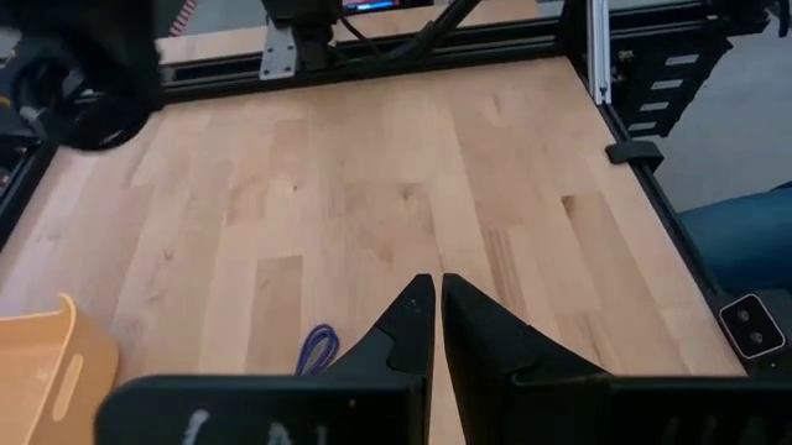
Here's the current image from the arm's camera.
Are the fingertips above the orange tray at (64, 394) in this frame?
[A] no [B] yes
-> [B] yes
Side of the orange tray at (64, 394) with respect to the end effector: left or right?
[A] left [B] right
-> [A] left
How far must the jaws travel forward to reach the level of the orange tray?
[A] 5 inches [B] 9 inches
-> [A] 5 inches
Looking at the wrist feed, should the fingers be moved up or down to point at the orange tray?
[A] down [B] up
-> [A] down
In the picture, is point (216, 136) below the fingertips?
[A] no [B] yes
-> [A] no
